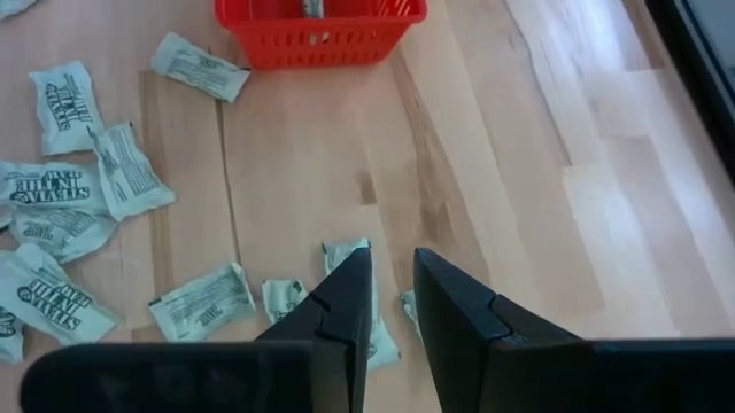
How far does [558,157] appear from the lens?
26.1 centimetres

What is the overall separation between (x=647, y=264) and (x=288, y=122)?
0.26 m

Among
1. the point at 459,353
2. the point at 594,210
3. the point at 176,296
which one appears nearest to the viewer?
the point at 459,353

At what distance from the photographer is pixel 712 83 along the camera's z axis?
28.3 cm

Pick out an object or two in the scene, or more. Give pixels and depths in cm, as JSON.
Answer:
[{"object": "basket", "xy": [322, 41], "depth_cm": 21.6}]

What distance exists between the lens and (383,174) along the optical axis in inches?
9.35

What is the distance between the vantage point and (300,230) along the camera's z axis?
0.721ft

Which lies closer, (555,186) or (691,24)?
(555,186)

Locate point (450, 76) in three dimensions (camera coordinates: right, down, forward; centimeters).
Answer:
(6.1, -9.2, 26.6)

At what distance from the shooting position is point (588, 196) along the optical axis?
0.840ft

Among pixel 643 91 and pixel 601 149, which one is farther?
pixel 643 91

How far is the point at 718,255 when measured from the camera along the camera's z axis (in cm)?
25.8

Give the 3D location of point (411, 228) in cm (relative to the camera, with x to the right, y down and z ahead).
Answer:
(2.9, 1.5, 23.0)

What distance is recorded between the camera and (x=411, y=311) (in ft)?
0.70

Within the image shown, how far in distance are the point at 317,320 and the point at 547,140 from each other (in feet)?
0.82

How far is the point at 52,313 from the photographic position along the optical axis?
0.590 ft

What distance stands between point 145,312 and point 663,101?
0.39m

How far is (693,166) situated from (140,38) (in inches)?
15.65
